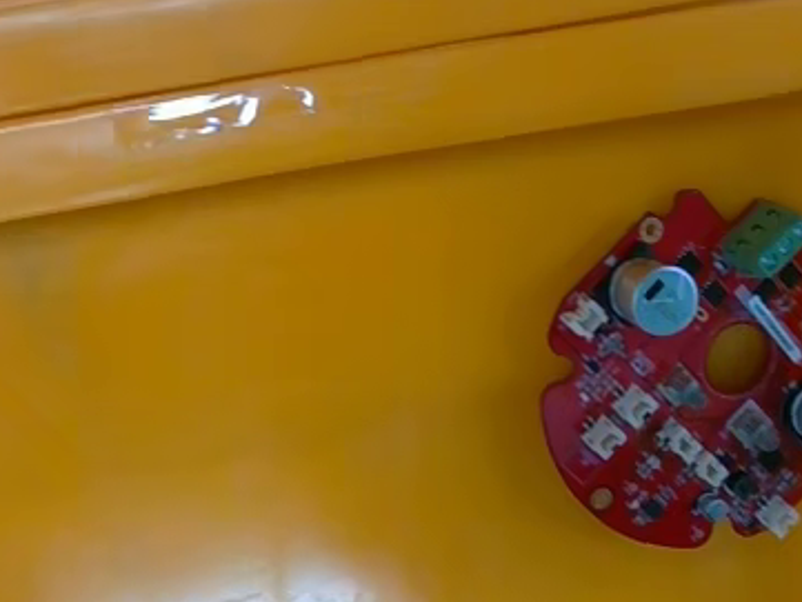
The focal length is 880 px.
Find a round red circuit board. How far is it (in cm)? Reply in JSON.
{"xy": [645, 436], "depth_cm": 22.1}
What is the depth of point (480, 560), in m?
0.245
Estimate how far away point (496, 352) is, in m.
0.222
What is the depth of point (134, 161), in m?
0.135
